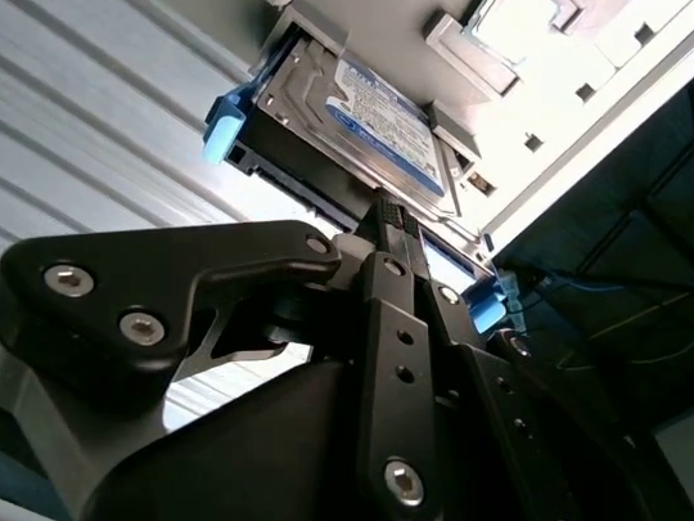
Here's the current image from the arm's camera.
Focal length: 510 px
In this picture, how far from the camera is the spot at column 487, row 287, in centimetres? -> 18.3 cm
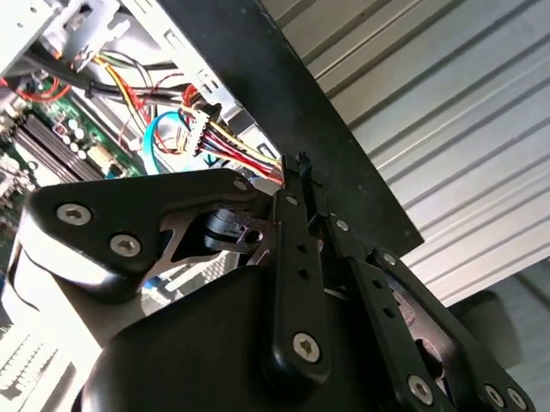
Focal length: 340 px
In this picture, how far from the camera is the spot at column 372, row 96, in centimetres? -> 33.7 cm
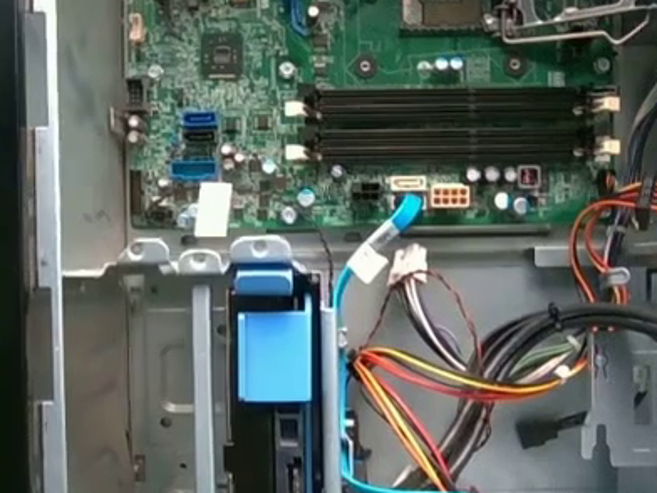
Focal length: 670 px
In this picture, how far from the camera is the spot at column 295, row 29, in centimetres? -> 32.5 cm
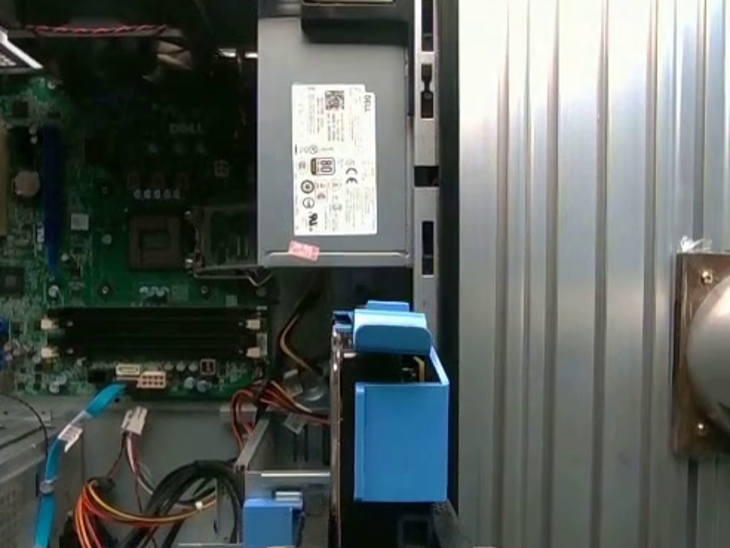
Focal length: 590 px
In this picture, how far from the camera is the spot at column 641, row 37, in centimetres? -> 47.8 cm
